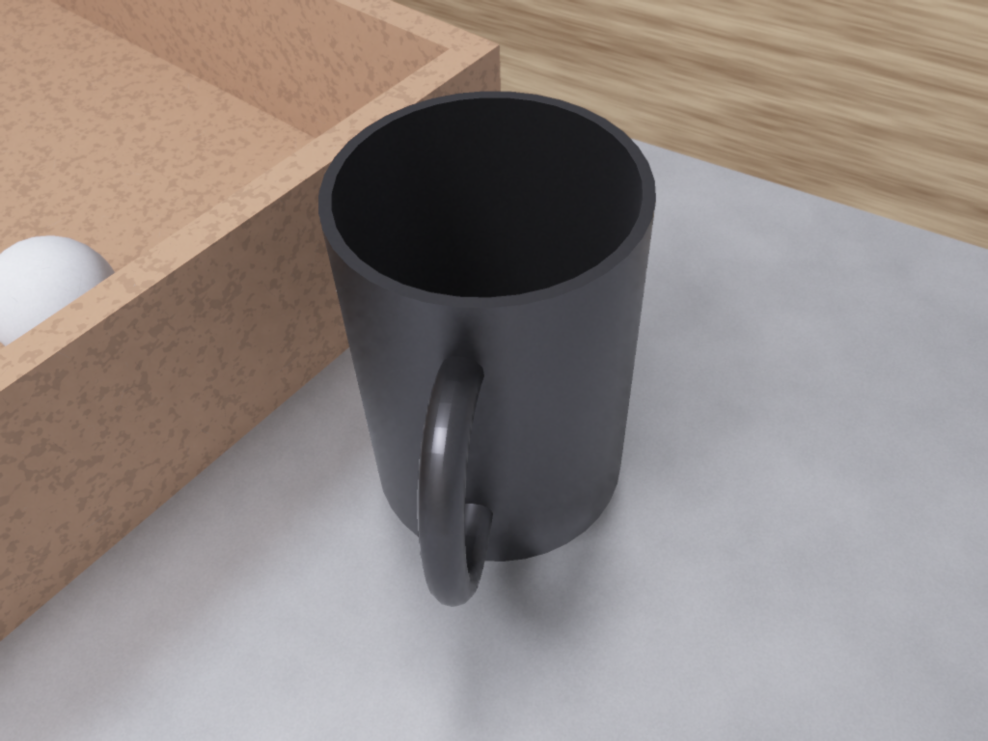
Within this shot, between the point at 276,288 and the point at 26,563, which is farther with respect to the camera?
the point at 276,288

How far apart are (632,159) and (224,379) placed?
14.1cm

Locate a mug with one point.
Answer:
(527, 355)

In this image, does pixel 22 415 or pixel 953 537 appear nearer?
pixel 22 415

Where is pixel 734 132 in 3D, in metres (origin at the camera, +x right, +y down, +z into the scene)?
(0.189, -0.186, 0.715)

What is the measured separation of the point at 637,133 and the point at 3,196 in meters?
0.519

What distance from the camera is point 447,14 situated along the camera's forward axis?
0.783 m

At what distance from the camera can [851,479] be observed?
0.922 ft

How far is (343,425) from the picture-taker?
0.300m

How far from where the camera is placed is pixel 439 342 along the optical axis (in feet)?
0.640

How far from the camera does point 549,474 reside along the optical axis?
9.30 inches

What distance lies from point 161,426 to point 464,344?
11.8cm

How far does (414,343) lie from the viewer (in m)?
0.199

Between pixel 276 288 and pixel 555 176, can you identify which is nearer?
pixel 555 176

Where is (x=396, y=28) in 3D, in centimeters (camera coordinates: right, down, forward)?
(-3.4, -11.9, 31.8)

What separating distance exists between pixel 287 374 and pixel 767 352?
0.163 m

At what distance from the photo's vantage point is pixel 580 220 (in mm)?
251

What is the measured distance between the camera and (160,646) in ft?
0.830
